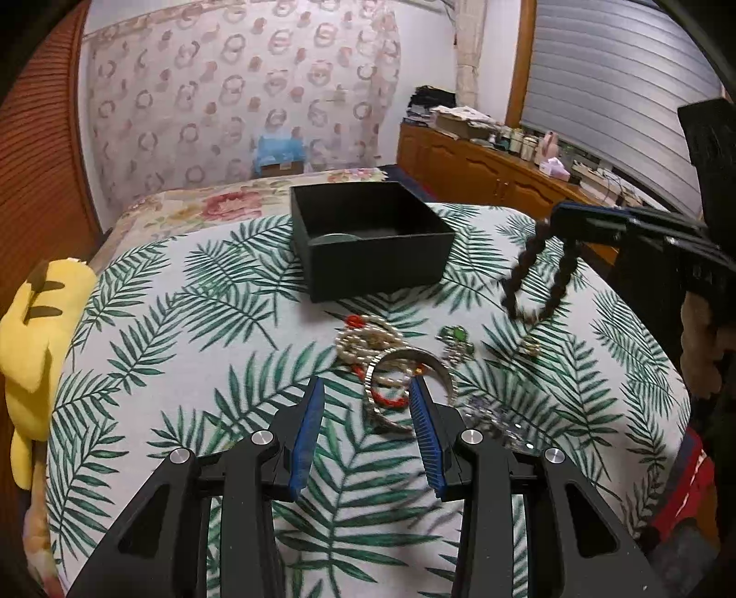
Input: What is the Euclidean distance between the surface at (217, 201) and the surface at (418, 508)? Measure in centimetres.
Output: The distance separating the surface at (217, 201) and the surface at (418, 508) is roughly 126.0 centimetres.
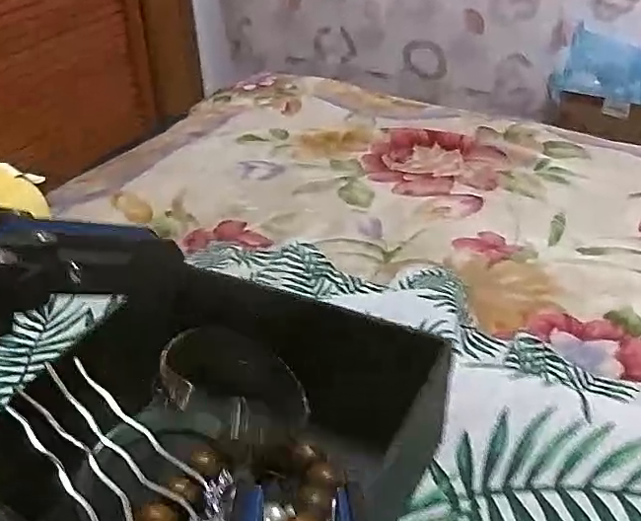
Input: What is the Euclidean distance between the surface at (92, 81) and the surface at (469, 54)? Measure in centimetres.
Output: The distance separating the surface at (92, 81) and the surface at (469, 54) is roughly 124.9 centimetres.
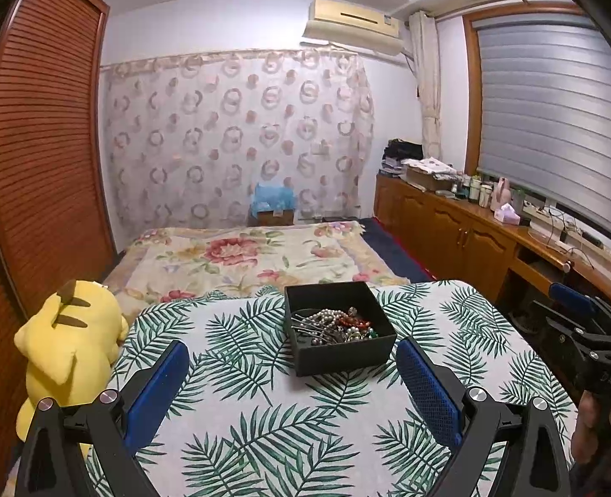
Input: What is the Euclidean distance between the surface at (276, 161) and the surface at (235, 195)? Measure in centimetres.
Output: The distance separating the surface at (276, 161) and the surface at (235, 195) is roughly 44.6 centimetres.
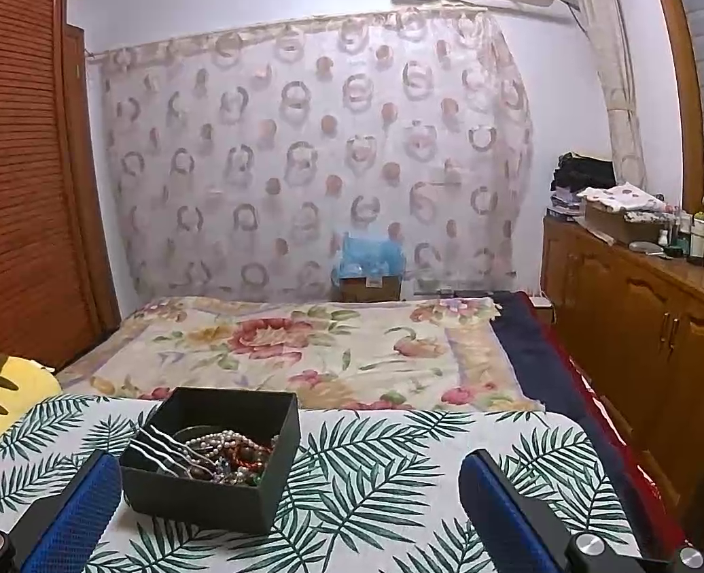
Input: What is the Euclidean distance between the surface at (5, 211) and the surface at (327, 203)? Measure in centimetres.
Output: The distance separating the surface at (5, 211) and the surface at (327, 203) is roughly 154.4 centimetres.
